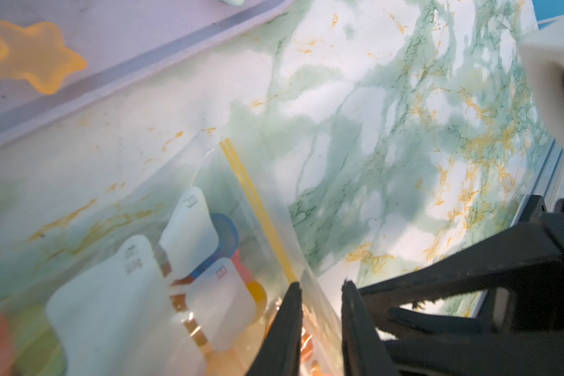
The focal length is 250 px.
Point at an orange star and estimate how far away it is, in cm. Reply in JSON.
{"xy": [32, 56], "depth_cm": 7.5}
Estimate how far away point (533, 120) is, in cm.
32.8
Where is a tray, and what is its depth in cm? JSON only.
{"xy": [133, 14], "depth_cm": 9.4}
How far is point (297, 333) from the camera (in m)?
0.079
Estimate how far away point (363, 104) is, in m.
0.161
